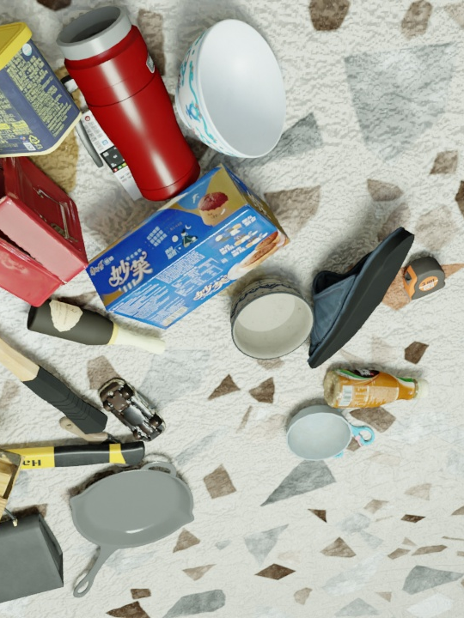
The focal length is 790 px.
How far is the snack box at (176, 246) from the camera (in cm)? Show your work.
Edges: (109, 312), (260, 198)
Physical size across the line of sight ~ 22.7 cm
Apparent size = sqrt((260 - 109)**2 + (312 - 198)**2) = 189 px
Distance = focal length * physical size / apparent size = 790 * 22.7 / 189 = 94.9 cm
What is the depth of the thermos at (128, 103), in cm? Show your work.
Edges: (85, 13), (174, 196)
Physical size across the line of sight ~ 22.0 cm
Apparent size = sqrt((174 - 85)**2 + (196 - 13)**2) = 203 px
Distance = focal length * physical size / apparent size = 790 * 22.0 / 203 = 85.6 cm
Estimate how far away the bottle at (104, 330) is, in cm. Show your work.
Edges: (29, 311), (165, 347)
Physical size across the line of sight ~ 18.6 cm
Apparent size = sqrt((165 - 29)**2 + (347 - 311)**2) = 141 px
Distance = focal length * physical size / apparent size = 790 * 18.6 / 141 = 104.2 cm
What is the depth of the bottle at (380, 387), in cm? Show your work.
Edges: (322, 386), (426, 386)
Physical size across the line of sight ~ 16.0 cm
Apparent size = 426 - 322 = 104 px
Distance = focal length * physical size / apparent size = 790 * 16.0 / 104 = 121.5 cm
